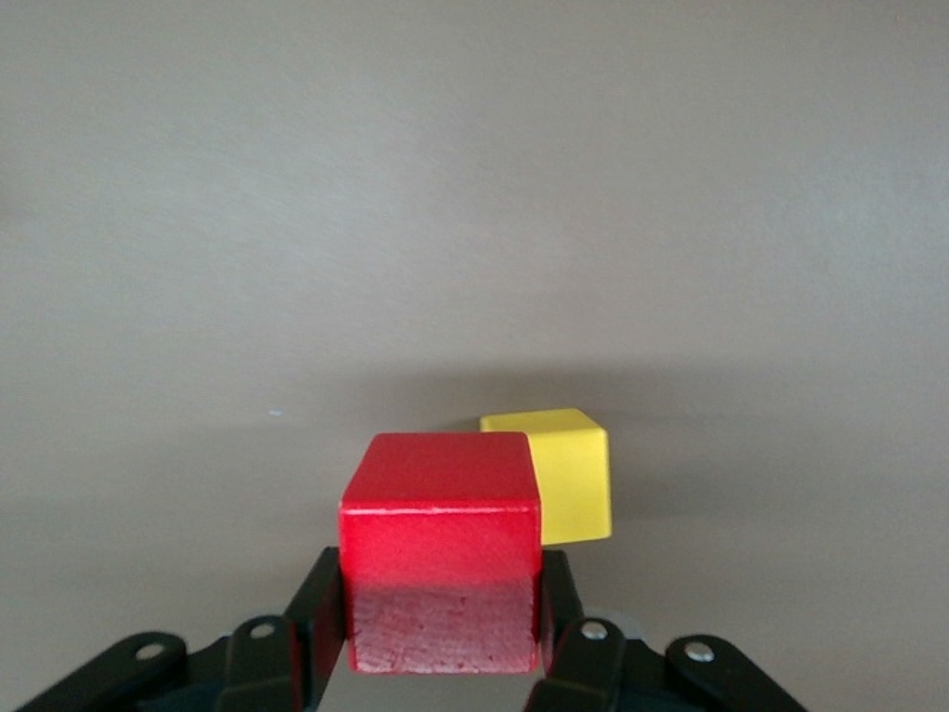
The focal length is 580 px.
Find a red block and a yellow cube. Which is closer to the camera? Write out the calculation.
Red block: at (439, 508), depth ~ 14.1 cm
Yellow cube: at (568, 444), depth ~ 24.3 cm
Comparison: 14.1 < 24.3
Closer to the camera: red block
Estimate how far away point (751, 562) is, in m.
0.307
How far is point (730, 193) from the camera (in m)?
0.283
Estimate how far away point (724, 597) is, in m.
0.308
